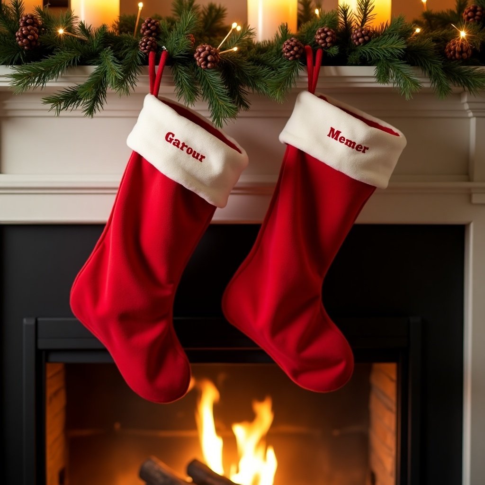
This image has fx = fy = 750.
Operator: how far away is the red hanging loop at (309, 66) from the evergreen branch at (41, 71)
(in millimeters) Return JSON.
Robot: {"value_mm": 372}
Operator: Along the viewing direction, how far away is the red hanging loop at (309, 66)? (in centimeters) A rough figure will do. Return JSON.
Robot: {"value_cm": 105}
